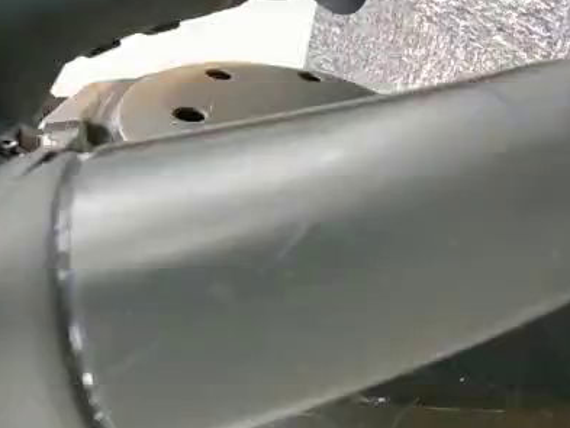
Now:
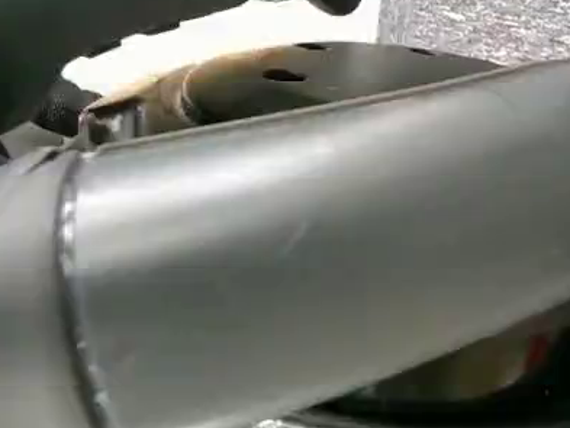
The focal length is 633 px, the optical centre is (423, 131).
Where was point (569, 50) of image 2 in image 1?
[501, 7]
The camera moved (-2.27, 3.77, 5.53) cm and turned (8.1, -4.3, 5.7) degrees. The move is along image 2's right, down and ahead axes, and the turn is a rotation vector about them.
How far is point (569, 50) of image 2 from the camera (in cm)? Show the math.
Match in image 1: (501, 7)
Lens distortion: small
Corrected for the turn = (501, 7) rotated by (-8.1, 4.3, -5.7) degrees = (540, 88)
Disparity in y = 88 − 50 = 38 px
Pixels from centre = 88 − 131 = -43 px
Depth = (focal length × move down − pixels from centre × move ahead) ÷ disparity = (633 × 3.77 − (-43) × 5.53) ÷ 38 = (2386.41 − (-237.79)) ÷ 38 = 2624.2 ÷ 38 = 69.1 cm
